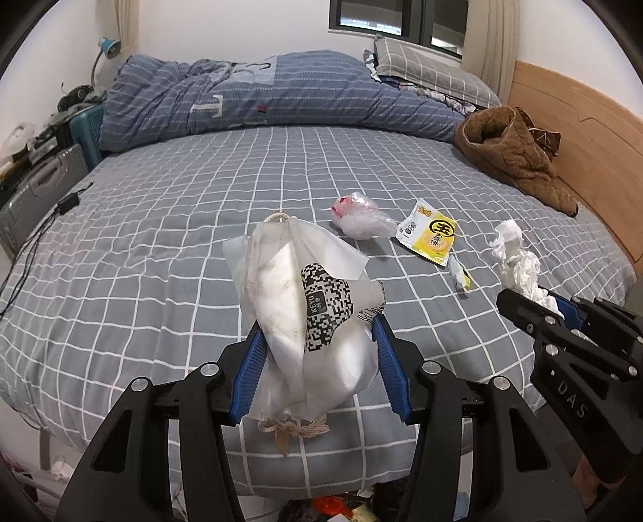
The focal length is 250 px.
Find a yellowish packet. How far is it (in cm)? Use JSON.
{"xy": [427, 231], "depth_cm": 34.6}
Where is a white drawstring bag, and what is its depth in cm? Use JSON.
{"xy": [302, 281], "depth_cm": 9.8}
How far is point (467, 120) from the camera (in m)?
0.608
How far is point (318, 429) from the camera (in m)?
0.155
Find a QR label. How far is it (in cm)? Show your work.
Location: (329, 301)
Opposite edges: (325, 270), (330, 341)
Size in the image = sqrt((330 - 325)^2 + (341 - 270)^2) = 71 px
True size ≈ 2.8 cm
Distance from the camera = focal length * true size / size in the image = 250 * 2.8 / 71 = 9.9 cm
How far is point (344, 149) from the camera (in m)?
0.641
